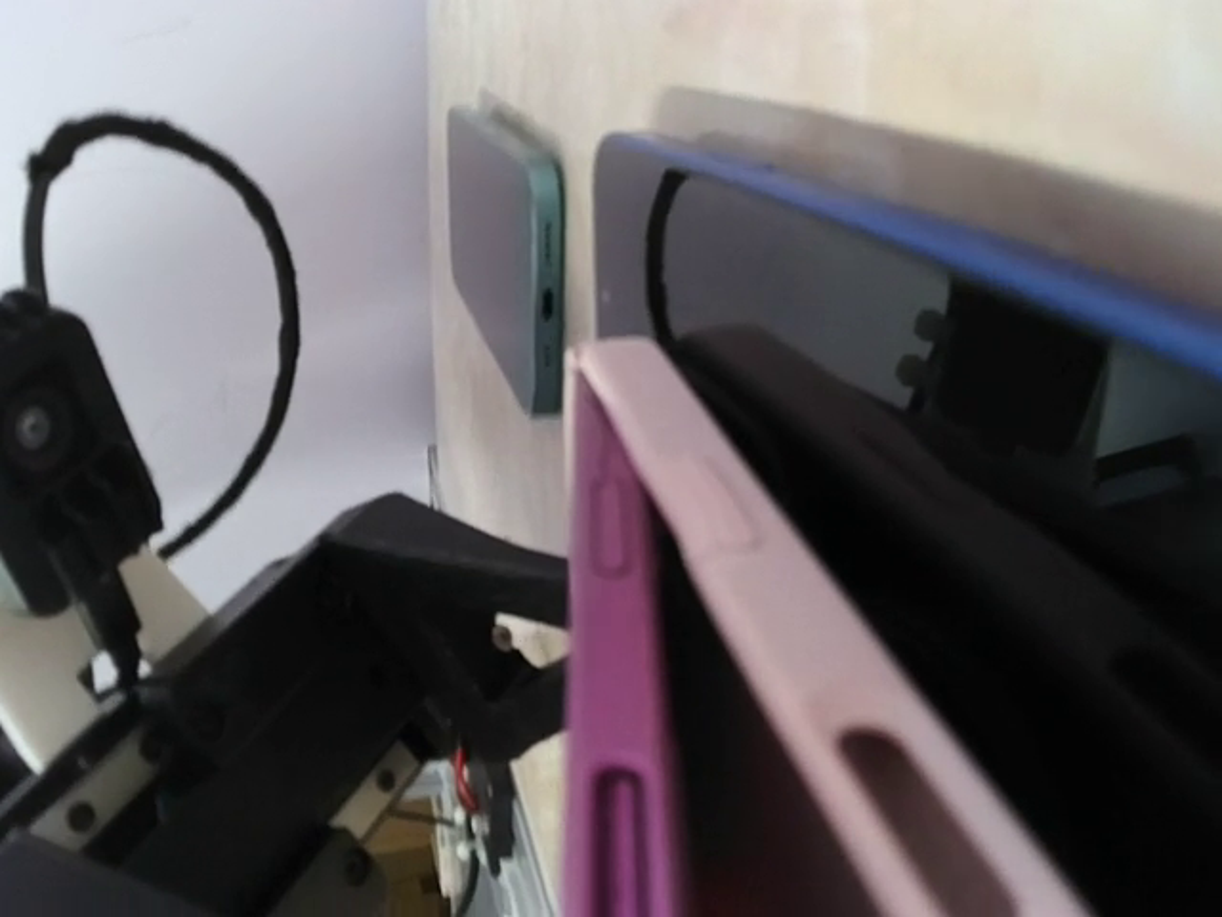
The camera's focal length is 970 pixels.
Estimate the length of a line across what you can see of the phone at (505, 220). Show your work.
Physical span ≈ 7.9 cm
Edge pixels: (503, 120), (510, 387)
Span in pixels = √((510 - 503)² + (387 - 120)²) = 267 px
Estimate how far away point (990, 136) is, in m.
0.080
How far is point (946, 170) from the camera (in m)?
0.087
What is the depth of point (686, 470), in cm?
9.6
